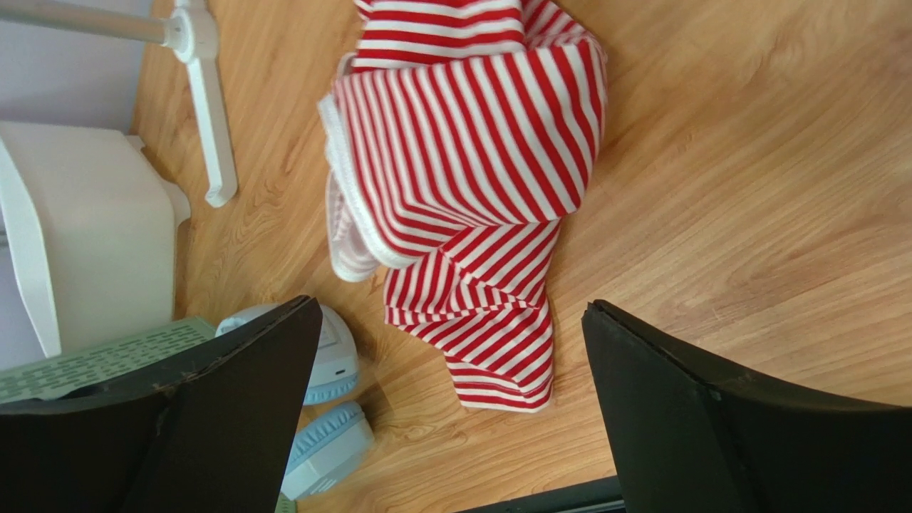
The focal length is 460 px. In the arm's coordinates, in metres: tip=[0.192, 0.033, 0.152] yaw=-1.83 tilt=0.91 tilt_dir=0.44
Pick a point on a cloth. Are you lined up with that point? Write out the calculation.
Cloth: at (464, 111)
Where the gripper would land if lowered vertically: (616, 239)
Gap right in the picture ≈ -0.047 m
Gap up in the picture ≈ 0.067 m
Picture right, in the arm's axes = (cos(yaw), sin(yaw)) = (cos(-1.83), sin(-1.83)) = (-0.256, -0.967)
Picture up, in the arm's axes = (-sin(yaw), cos(yaw)) = (0.967, -0.256)
Move = gap right × picture right + gap up × picture up = -0.047 × (-0.256, -0.967) + 0.067 × (0.967, -0.256) = (0.077, 0.028) m
Goal = tip + move = (0.192, 0.033) + (0.077, 0.028) = (0.269, 0.061) m
Length of the move = √(0.077² + 0.028²) = 0.082 m
Lined up (within 0.02 m)? 0.082 ≥ 0.02, so no
